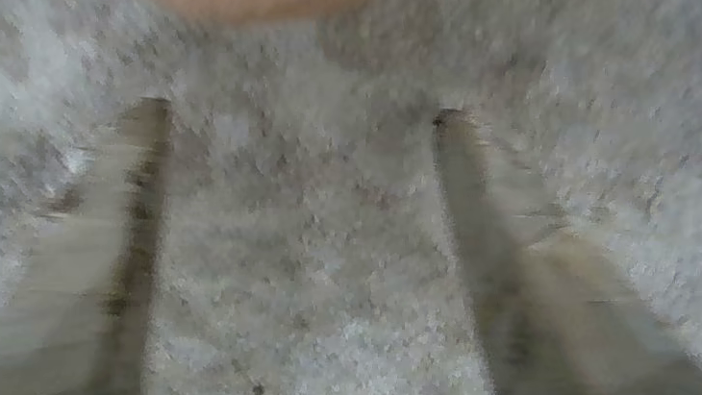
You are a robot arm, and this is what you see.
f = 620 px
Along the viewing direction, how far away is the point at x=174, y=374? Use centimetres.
I'd estimate 23.3 cm.
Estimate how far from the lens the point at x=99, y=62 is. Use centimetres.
Depth: 15.9 cm.
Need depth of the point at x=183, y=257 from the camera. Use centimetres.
Looks like 19.7 cm.
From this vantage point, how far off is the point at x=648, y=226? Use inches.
Maybe 6.6 in.
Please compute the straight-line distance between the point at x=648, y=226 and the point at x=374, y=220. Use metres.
Estimated: 0.068 m.
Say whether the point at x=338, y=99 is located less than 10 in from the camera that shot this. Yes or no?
Yes.
